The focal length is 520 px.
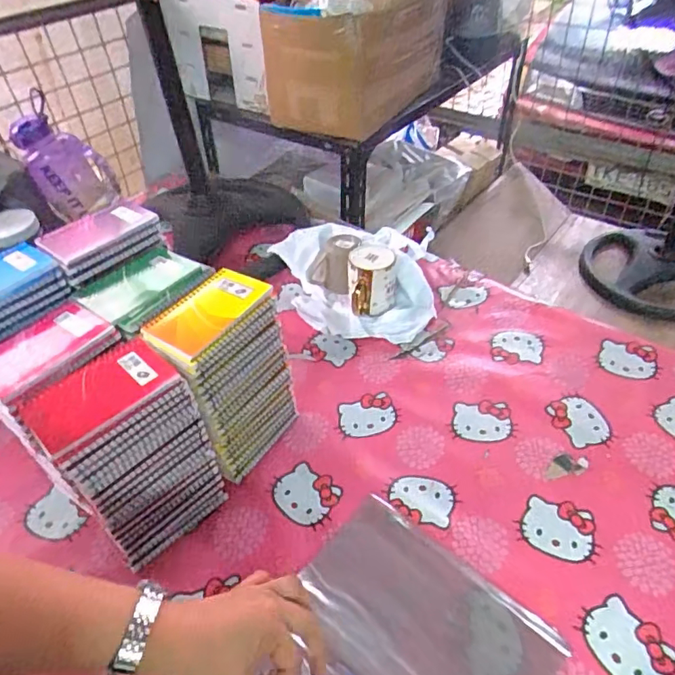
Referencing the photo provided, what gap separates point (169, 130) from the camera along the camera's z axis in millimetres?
1305

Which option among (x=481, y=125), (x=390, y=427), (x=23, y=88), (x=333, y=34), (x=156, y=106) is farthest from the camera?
(x=481, y=125)

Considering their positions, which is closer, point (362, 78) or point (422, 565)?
point (422, 565)

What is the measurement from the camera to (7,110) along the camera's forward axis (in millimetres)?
950

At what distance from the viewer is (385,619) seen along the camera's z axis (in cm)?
54.6

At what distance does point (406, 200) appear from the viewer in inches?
49.60

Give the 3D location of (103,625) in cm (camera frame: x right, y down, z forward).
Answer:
(-15.7, 19.4, 34.9)

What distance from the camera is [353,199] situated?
1.104 meters

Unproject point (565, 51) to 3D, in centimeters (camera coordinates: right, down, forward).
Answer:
(68.6, -86.1, 156.3)

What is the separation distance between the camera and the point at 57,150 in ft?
3.300

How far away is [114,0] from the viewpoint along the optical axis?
0.988 meters

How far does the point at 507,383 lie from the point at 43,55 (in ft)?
3.420

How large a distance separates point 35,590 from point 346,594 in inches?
12.82

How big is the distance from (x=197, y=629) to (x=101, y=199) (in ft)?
2.986

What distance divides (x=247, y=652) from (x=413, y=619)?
0.804 ft

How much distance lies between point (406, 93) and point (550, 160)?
0.831 m

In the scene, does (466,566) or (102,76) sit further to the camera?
(102,76)

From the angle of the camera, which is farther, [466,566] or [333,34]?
[333,34]

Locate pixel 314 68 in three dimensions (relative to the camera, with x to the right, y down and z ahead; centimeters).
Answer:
(-4.2, -49.9, 96.3)

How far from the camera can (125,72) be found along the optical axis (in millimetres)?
1119

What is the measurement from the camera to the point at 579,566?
1.870 ft

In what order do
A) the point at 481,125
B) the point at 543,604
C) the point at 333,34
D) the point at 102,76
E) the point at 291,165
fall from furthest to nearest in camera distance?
the point at 481,125, the point at 291,165, the point at 102,76, the point at 333,34, the point at 543,604

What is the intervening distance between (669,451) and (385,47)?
80.4 cm
